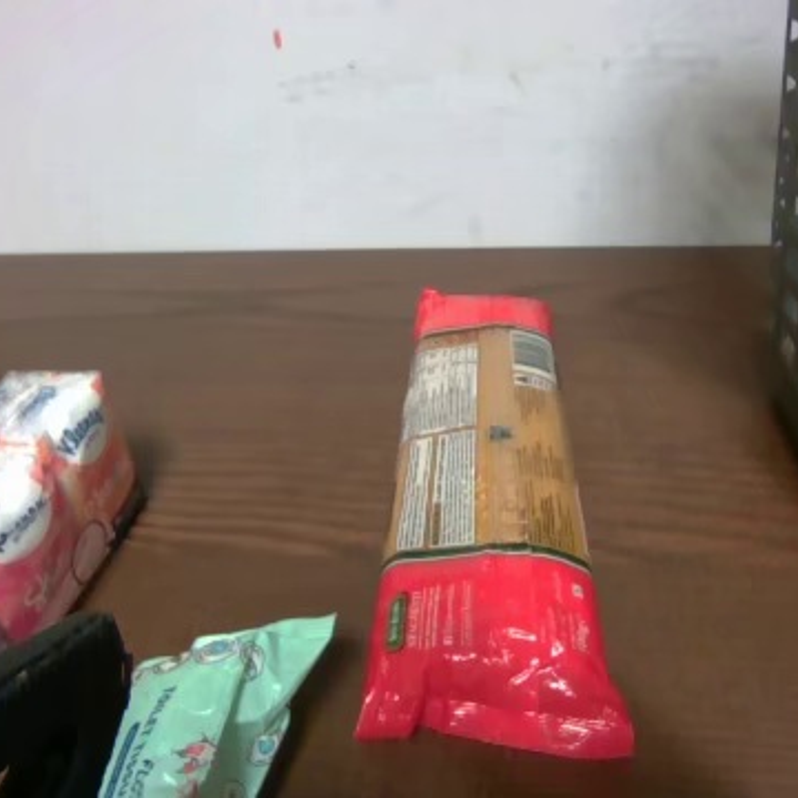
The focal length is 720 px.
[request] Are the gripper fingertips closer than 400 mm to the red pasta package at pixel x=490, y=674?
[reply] yes
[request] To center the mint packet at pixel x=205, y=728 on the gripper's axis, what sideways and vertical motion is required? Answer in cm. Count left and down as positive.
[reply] +7.7, +10.5
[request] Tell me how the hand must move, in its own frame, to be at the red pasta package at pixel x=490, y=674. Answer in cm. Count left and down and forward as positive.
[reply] -0.7, +11.9, +10.7
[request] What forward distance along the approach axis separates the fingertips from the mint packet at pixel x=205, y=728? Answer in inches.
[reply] 2.9
